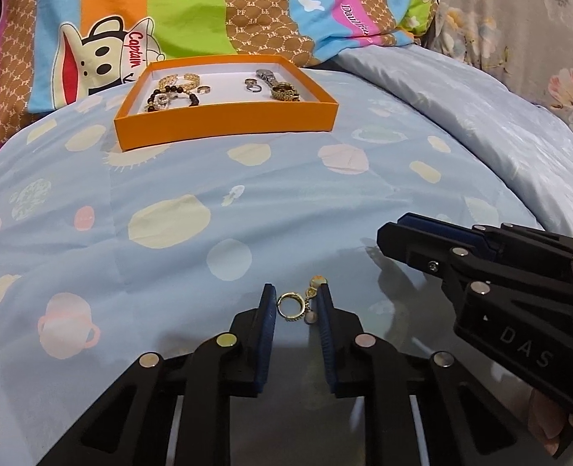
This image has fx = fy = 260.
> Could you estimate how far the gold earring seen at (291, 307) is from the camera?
5.0 inches.
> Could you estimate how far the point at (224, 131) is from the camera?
8.3 inches.
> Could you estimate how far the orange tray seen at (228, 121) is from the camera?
8.0 inches.
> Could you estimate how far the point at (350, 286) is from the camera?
5.4 inches.
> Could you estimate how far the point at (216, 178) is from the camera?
7.0 inches.
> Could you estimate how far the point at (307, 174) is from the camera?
7.6 inches.
